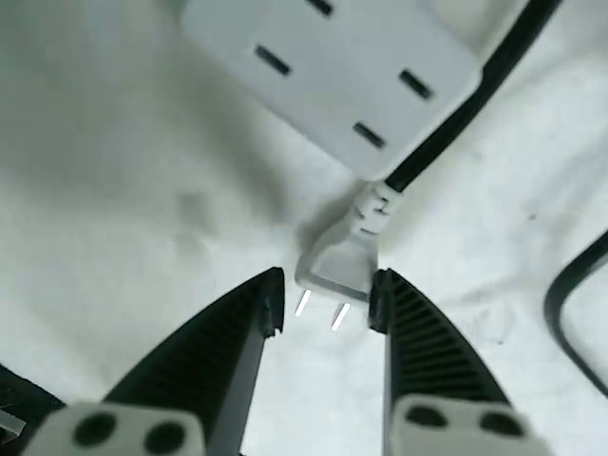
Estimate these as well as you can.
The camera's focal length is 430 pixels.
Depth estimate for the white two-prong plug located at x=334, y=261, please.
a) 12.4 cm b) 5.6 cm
a

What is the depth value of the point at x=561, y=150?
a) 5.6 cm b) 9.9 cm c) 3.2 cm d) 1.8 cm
b

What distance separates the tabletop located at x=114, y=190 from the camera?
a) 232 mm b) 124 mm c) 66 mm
b

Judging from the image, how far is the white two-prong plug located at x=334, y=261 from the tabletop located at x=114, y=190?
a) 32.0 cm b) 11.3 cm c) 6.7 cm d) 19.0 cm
c

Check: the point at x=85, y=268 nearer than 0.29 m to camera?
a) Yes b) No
a

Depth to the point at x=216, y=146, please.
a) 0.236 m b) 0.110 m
b

